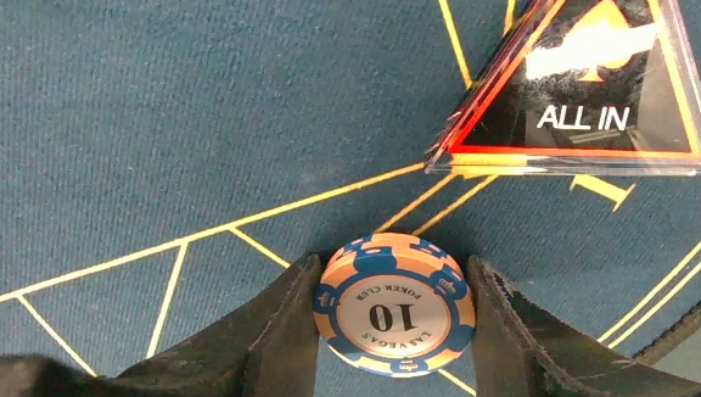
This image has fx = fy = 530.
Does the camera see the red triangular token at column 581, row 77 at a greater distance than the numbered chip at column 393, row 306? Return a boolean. false
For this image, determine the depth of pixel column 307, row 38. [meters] 0.117 m
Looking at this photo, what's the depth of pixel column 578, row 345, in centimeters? 8.2 cm
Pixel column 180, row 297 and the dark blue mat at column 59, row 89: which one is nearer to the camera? the dark blue mat at column 59, row 89
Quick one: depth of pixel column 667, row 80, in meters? 0.106 m
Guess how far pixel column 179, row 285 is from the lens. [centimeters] 15.9 cm
